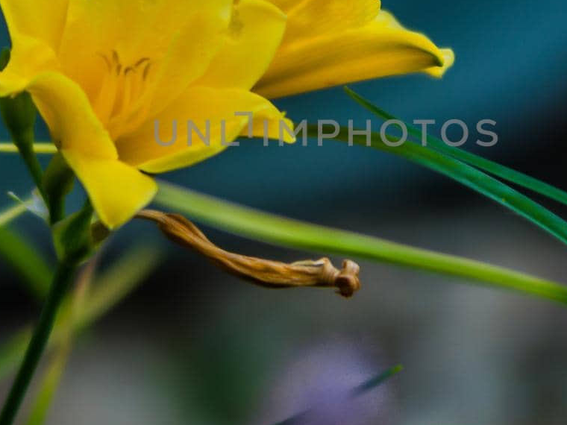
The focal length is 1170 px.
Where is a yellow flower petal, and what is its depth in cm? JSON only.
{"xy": [144, 27], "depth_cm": 26.1}
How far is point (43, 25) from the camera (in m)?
0.258
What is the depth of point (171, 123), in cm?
26.2
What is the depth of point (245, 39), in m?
0.258
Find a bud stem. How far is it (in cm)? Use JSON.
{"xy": [28, 361], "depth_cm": 25.7}
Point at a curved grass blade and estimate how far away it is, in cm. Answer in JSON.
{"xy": [464, 272], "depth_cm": 27.4}
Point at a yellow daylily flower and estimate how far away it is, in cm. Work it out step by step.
Position in the image: (133, 63)
Opposite edges: (4, 19), (291, 127)
Size in pixels = sqrt((291 - 4)^2 + (127 - 19)^2) = 307 px
Real size ≈ 6.7 cm
Depth = focal length * real size / size in pixels = 1170 * 6.7 / 307 = 25.5 cm
